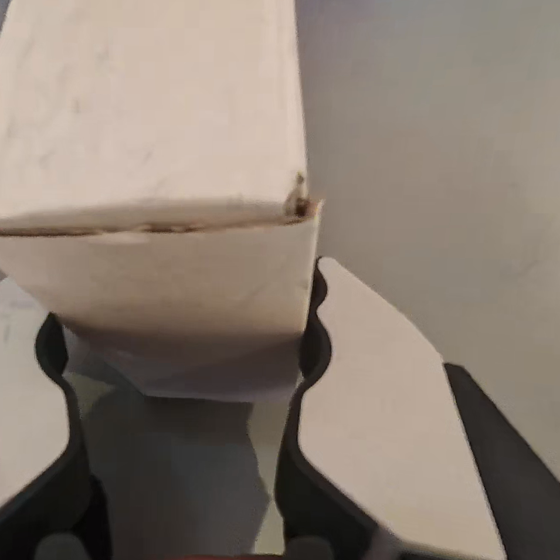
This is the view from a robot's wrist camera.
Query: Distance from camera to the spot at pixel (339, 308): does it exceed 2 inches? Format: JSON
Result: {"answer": true}
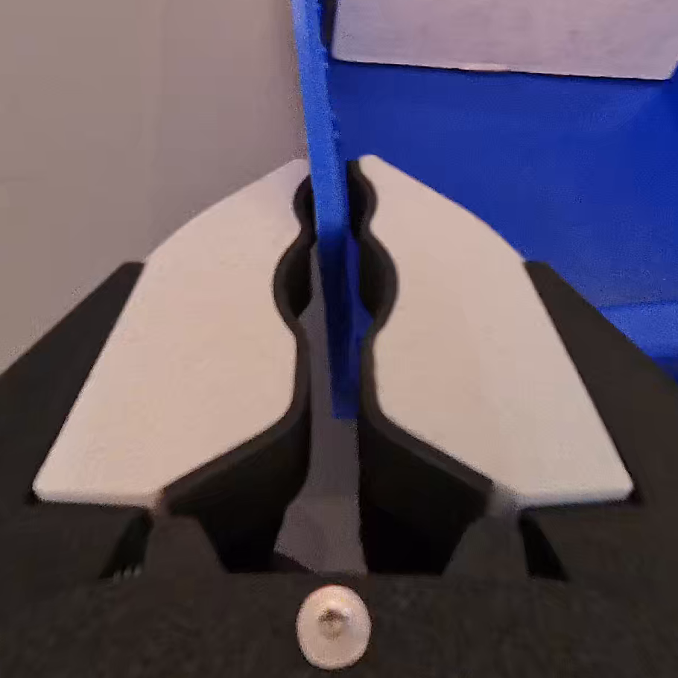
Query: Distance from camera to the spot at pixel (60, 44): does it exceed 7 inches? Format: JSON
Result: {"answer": true}
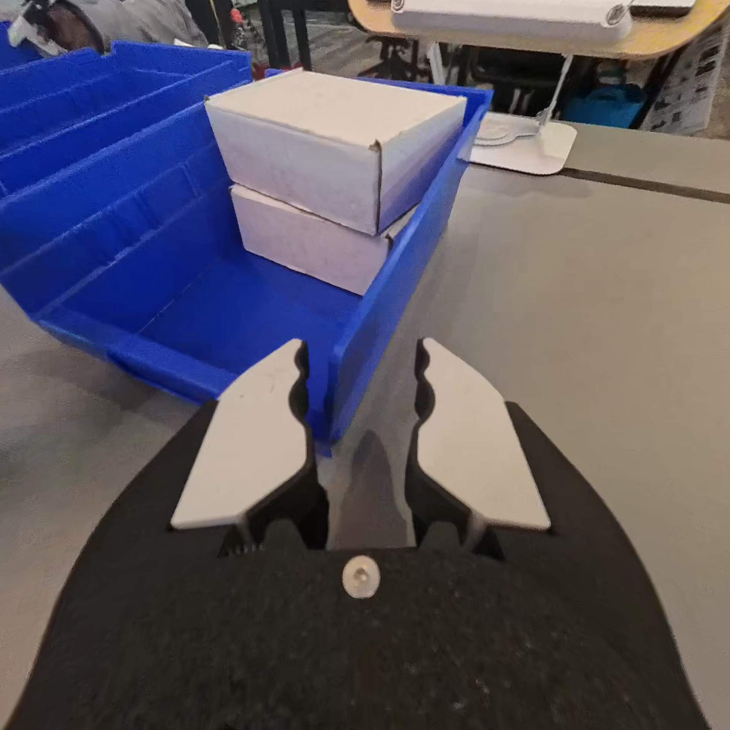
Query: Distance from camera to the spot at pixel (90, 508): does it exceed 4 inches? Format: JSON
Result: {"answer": true}
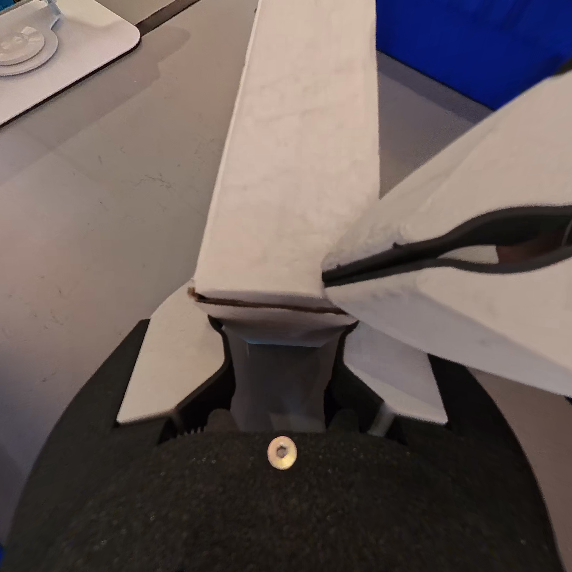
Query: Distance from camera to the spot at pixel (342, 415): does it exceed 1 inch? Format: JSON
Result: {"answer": true}
